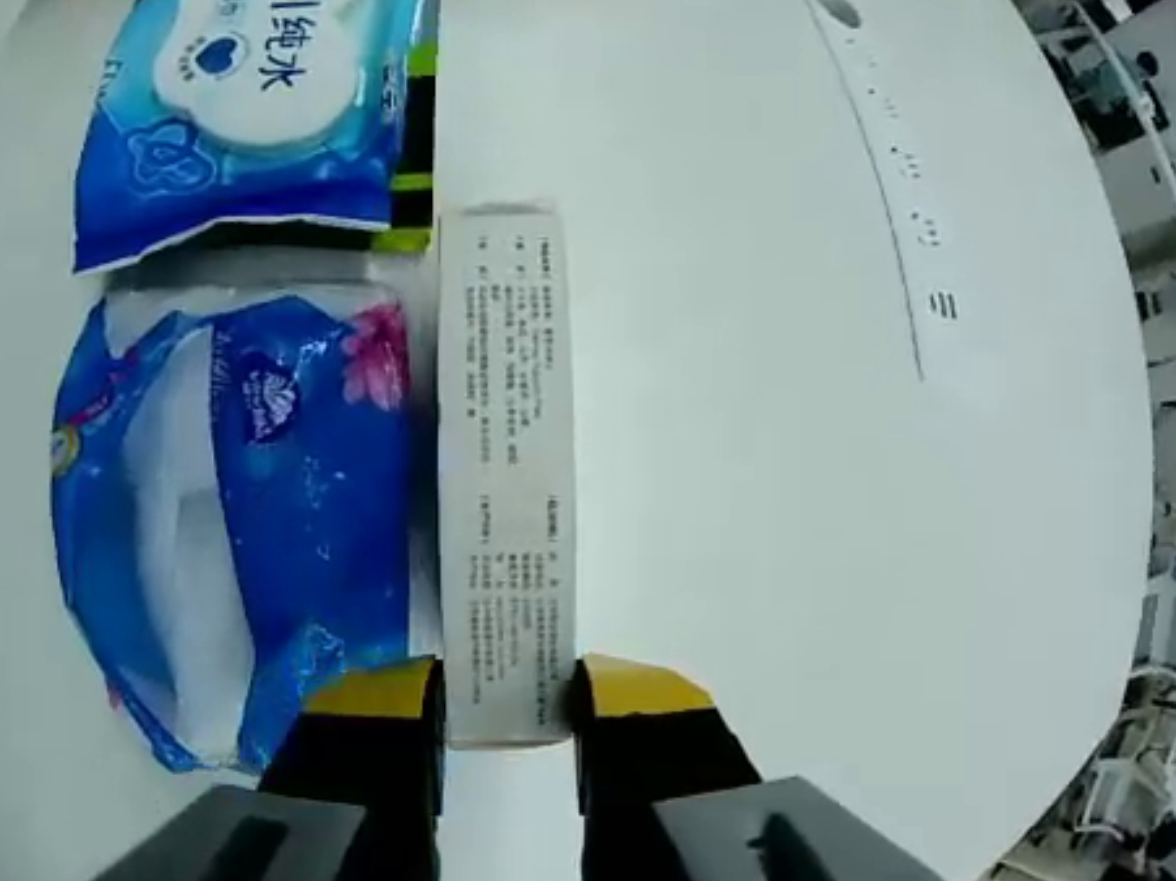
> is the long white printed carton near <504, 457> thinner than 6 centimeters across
Yes.
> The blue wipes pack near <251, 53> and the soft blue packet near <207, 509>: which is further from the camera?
Probably the blue wipes pack.
